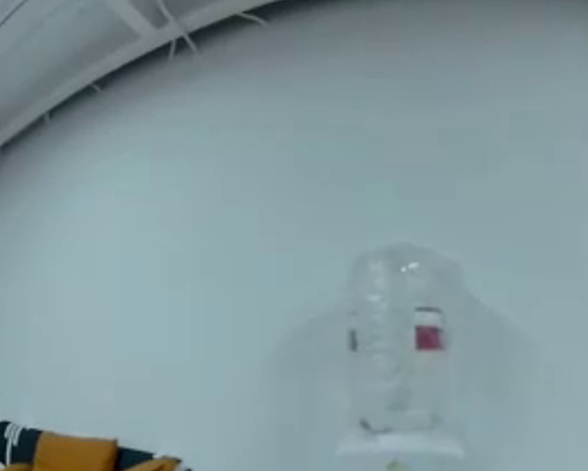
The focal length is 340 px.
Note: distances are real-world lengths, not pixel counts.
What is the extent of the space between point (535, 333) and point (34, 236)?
9.205 ft

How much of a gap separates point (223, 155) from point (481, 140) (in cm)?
110.9

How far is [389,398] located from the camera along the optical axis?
802 mm

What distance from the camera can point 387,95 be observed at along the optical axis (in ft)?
4.892

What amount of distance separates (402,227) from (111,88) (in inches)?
87.58

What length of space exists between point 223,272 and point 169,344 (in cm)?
39.5

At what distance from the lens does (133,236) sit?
167.5 centimetres

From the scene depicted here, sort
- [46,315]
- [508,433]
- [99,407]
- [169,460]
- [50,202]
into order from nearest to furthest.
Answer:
[508,433]
[169,460]
[99,407]
[46,315]
[50,202]

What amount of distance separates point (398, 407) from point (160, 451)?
1072mm

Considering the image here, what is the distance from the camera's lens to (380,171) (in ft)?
4.435

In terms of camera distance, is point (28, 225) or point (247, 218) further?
point (28, 225)

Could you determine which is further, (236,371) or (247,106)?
(247,106)

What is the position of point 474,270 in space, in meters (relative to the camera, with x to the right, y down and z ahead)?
(0.623, 0.091, 1.097)

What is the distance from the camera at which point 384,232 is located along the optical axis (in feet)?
4.096

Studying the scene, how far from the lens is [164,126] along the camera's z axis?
190.0cm

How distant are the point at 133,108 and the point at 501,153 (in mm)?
2009

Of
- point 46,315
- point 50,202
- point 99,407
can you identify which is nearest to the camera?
point 99,407

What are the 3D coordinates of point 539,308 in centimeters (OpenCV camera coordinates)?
(83.4, 19.4, 98.0)

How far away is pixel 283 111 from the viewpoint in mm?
1637

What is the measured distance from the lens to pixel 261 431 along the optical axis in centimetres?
109.6

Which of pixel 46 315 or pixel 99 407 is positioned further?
pixel 46 315

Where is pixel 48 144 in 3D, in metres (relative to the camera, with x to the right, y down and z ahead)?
(-1.840, -0.807, 2.409)

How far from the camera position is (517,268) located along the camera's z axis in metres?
1.056
